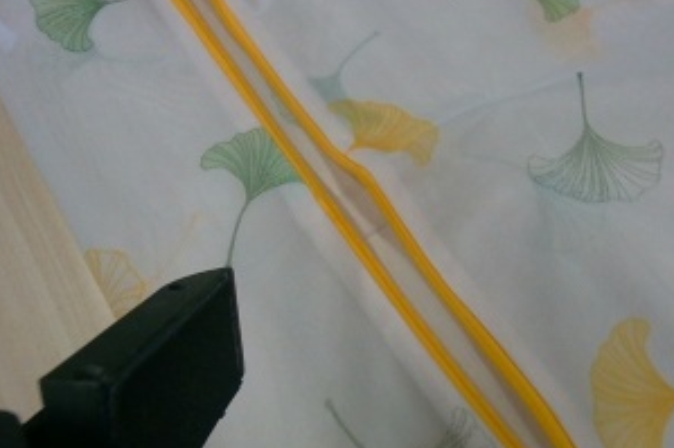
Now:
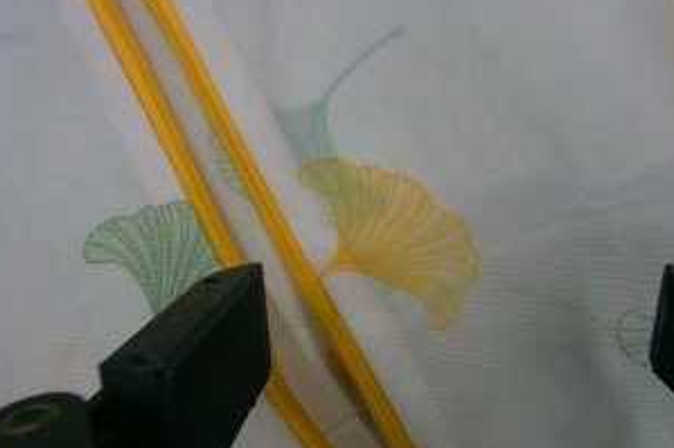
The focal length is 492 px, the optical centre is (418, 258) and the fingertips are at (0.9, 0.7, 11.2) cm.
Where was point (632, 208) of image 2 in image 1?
[524, 101]
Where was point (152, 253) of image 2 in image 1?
[243, 157]
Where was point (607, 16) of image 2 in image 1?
[497, 14]
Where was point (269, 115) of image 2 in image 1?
[305, 81]
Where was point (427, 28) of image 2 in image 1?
[392, 29]
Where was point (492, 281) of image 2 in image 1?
[448, 150]
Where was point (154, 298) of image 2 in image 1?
[246, 181]
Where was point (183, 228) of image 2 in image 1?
[261, 141]
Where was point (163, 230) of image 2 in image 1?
[249, 144]
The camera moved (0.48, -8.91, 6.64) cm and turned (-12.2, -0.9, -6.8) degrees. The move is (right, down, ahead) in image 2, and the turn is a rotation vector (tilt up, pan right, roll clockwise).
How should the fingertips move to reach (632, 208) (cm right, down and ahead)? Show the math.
Match in image 1: (524, 101)
Lens distortion: small
With the camera's turn undone = (524, 101) rotated by (12.2, 0.9, 6.8) degrees = (569, -9)
Disparity in y = -9 - 208 = -217 px
Pixels from centre = -9 - 258 = -267 px
Depth = (focal length × move down - pixels from centre × move ahead) / disparity = (492 × (-8.91) - (-267) × 6.64) / (-217) = (-4383.72 - (-1772.88)) / (-217) = -2610.84 / (-217) = 12.0 cm
Right of the camera = (x - centre x) × depth / focal length = (632 - 418) × 12.0 / 492 = 5.2 cm
Down from the camera = (y - centre y) × depth / focal length = (208 - 258) × 12.0 / 492 = -1.2 cm
From the fingertips = (right, down, depth) - fingertips = (5.2, -1.2, 12.0) - (0.9, 0.7, 11.2) = (4.3, -1.9, 0.8) cm
Between the fingers? maybe
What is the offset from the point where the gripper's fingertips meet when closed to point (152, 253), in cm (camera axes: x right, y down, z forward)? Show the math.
Match in image 1: (243, 157)
Lens distortion: small
With the camera's turn undone = (243, 157) rotated by (12.2, 0.9, 6.8) degrees = (259, 20)
Disparity in y = 20 - 253 = -233 px
Pixels from centre = 20 - 258 = -238 px
Depth = (focal length × move down - pixels from centre × move ahead) / disparity = (492 × (-8.91) - (-238) × 6.64) / (-233) = (-4383.72 - (-1580.32)) / (-233) = -2803.4 / (-233) = 12.0 cm
Right of the camera = (x - centre x) × depth / focal length = (152 - 418) × 12.0 / 492 = -6.5 cm
Down from the camera = (y - centre y) × depth / focal length = (253 - 258) × 12.0 / 492 = -0.1 cm
From the fingertips = (right, down, depth) - fingertips = (-6.5, -0.1, 12.0) - (0.9, 0.7, 11.2) = (-7.4, -0.8, 0.8) cm
Between the fingers? no
